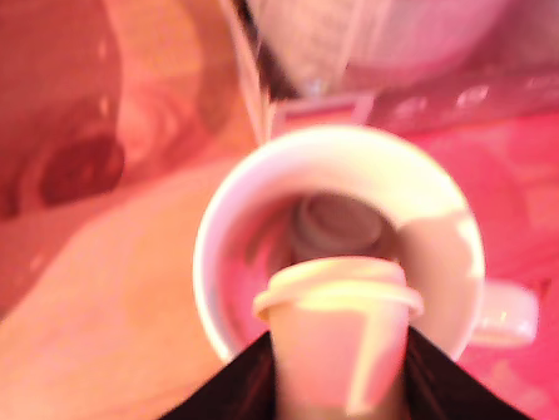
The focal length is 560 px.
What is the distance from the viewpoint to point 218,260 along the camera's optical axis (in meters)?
0.164

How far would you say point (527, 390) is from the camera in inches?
8.89

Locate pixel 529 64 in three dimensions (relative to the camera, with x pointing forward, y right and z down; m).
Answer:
(0.213, 0.096, -0.056)

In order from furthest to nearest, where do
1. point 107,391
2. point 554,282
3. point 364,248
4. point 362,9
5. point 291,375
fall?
point 554,282 → point 107,391 → point 364,248 → point 362,9 → point 291,375

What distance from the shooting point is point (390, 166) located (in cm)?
17.1

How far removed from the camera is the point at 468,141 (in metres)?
0.256

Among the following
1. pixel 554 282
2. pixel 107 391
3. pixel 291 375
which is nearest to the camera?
pixel 291 375

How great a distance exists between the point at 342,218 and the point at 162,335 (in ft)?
0.285

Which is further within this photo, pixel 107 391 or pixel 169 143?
pixel 169 143

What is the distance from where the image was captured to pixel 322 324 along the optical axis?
0.341ft

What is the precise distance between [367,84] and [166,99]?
0.317 ft

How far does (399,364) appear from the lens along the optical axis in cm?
10.7

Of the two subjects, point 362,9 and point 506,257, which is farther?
point 506,257

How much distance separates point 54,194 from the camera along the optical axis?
23.8 centimetres

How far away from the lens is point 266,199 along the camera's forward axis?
0.186 meters

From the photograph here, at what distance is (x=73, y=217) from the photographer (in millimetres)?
235

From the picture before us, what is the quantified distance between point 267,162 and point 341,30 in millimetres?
48

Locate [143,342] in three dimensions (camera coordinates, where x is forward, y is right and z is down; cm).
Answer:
(22.3, -5.3, 5.2)

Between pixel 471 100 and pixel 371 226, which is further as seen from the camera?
pixel 471 100

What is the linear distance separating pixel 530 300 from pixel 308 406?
3.95 inches

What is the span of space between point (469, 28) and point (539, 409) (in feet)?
0.503

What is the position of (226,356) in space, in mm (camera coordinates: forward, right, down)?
(147, -14, 38)
